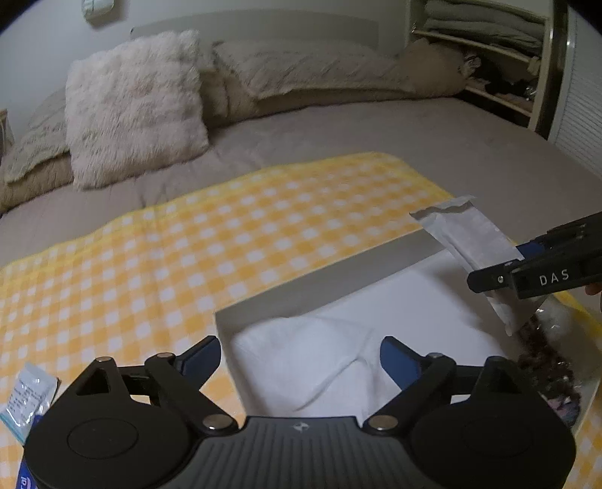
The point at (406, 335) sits 0.256 m from the camera.
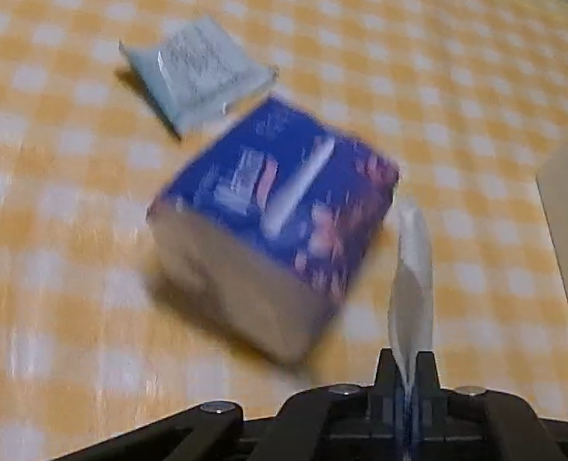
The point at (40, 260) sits 0.250 m from the camera.
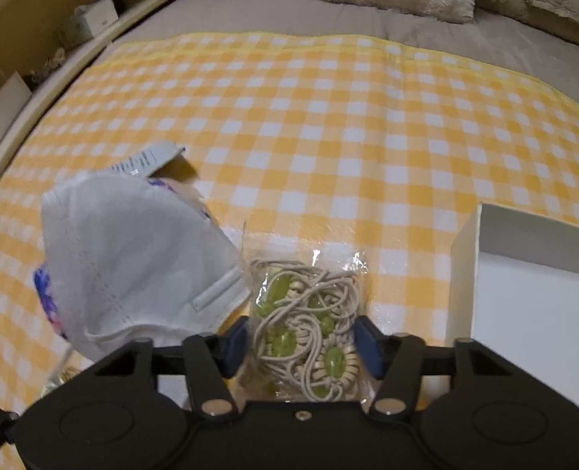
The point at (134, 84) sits 0.335 m from the camera.
